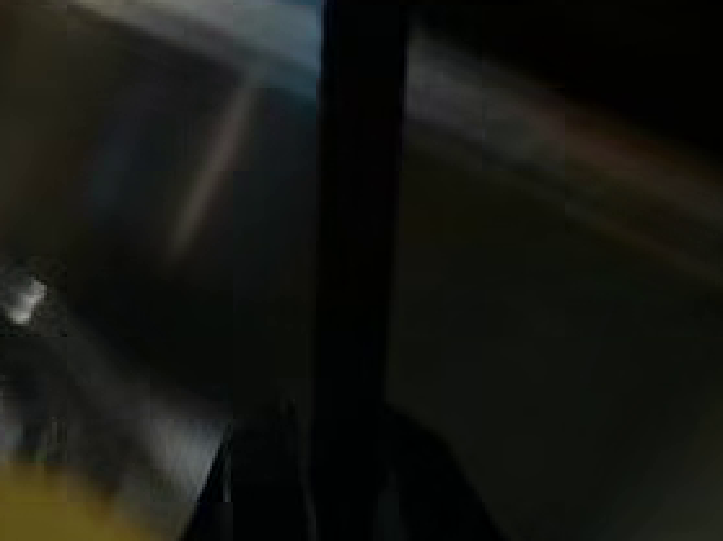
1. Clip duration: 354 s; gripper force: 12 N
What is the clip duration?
354 s
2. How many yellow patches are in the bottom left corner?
One
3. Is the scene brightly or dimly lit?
Dimly lit
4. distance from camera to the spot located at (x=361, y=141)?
The spot located at (x=361, y=141) lies at roughly 3.2 inches from the camera.
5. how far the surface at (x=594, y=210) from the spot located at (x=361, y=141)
The surface at (x=594, y=210) and the spot located at (x=361, y=141) are 11.7 inches apart.
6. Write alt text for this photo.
A dark, blurry wrist-camera view with a black vertical bar down the middle and a yellow patch in the lower left corner.
